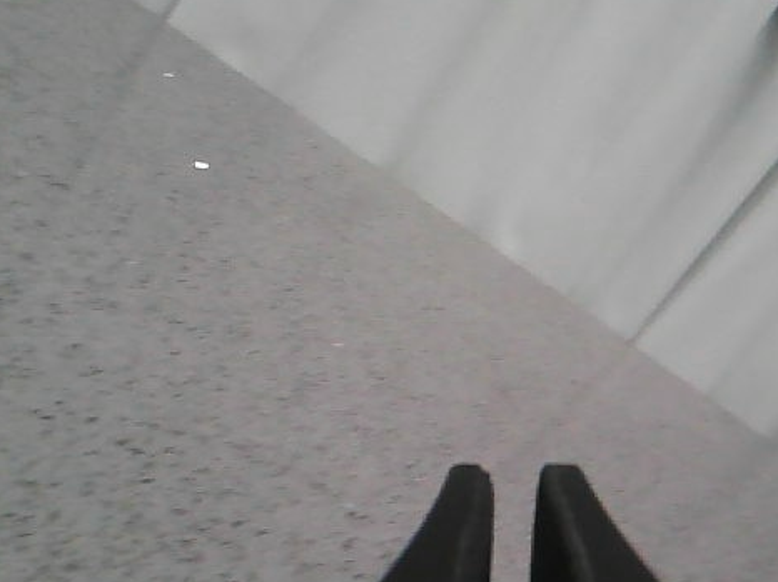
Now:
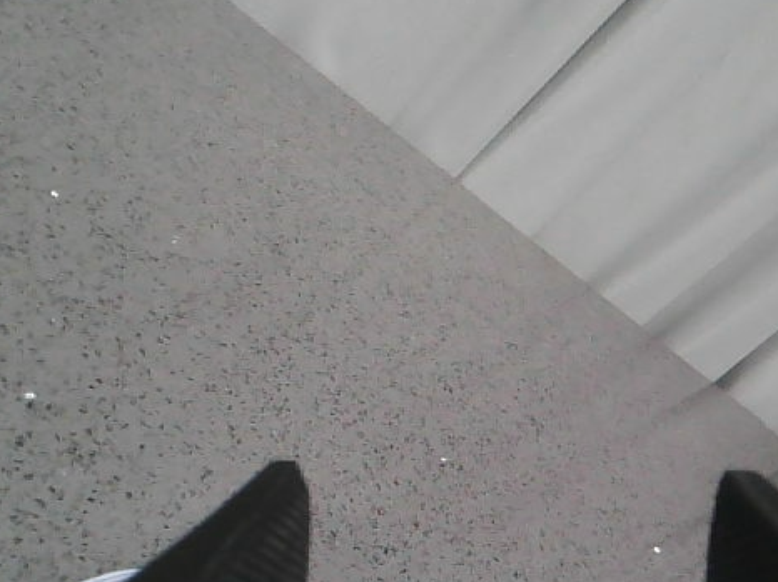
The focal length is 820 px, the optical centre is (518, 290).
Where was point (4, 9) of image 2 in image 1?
[282, 208]
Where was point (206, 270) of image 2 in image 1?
[462, 411]
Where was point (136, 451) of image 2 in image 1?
hidden
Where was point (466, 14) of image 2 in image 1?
[631, 188]
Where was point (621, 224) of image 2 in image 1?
out of view
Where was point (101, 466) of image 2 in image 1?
hidden
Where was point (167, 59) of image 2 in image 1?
[396, 244]
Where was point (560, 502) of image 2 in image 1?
out of view
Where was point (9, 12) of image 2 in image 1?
[286, 210]
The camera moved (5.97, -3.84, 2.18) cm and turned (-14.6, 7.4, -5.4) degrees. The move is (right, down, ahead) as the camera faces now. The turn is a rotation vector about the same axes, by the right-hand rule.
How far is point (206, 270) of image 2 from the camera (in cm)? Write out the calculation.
In image 1: (462, 411)
Lens distortion: small
Without the rotation = (462, 411) rotated by (14.6, -7.4, 5.4) degrees = (353, 190)
Disparity in x = 353 - 206 = 147 px
Pixels from centre = 353 - 518 = -165 px
Depth = (focal length × move right - pixels from centre × move ahead) / disparity = (820 × 5.97 - (-165) × 2.18) / 147 = (4895.4 - (-359.7)) / 147 = 5255.1 / 147 = 35.7 cm
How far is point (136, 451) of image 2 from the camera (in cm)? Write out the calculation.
In image 1: hidden, so can't triangulate
Depth by eye ≈ 28.0 cm
